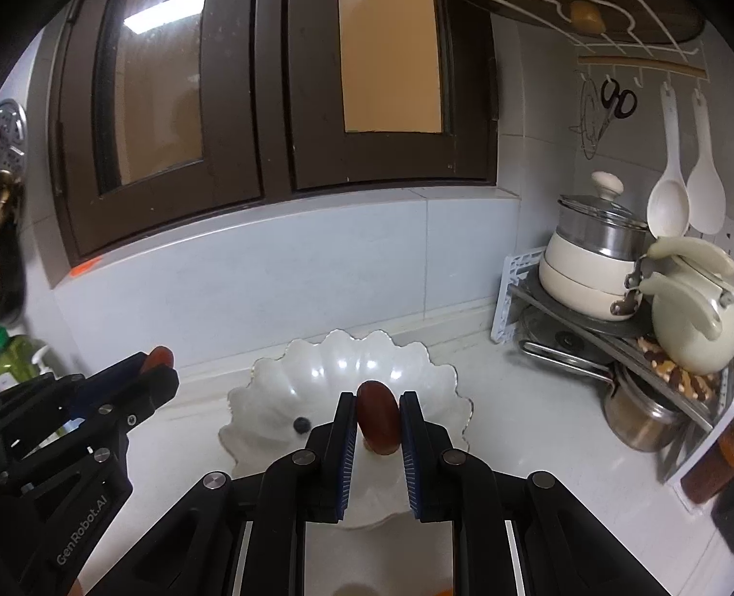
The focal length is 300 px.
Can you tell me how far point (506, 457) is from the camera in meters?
0.294

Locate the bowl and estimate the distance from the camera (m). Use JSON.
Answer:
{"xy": [277, 399], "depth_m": 0.373}

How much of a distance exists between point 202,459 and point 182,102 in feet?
1.626

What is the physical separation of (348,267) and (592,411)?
42.4cm

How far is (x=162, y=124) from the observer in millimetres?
298

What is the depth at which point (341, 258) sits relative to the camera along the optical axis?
1.303 feet

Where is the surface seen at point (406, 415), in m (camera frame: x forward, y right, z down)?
(0.101, 0.014, 0.042)

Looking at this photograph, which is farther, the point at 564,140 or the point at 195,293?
the point at 564,140

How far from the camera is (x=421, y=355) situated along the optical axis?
0.386m

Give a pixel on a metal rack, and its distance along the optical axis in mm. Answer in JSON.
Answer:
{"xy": [566, 322], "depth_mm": 323}

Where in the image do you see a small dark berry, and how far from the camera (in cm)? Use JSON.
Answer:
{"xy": [302, 424], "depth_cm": 34.3}

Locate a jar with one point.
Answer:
(730,452)

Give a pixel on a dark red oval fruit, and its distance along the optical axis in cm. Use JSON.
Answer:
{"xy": [378, 416], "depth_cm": 10.8}

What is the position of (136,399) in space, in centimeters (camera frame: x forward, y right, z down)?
(9.4, -10.0, 4.1)

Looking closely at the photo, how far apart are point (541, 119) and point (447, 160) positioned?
19.4 cm

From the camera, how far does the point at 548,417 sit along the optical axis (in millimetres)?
336

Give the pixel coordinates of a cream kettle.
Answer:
[697, 317]

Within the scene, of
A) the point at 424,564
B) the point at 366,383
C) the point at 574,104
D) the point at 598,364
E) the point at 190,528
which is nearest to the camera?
the point at 190,528

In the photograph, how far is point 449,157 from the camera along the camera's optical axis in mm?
444

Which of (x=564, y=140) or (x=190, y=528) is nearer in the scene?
(x=190, y=528)

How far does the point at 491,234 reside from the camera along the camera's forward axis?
45.5 centimetres

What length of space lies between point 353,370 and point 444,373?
0.134 meters

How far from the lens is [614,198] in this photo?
11.18 inches
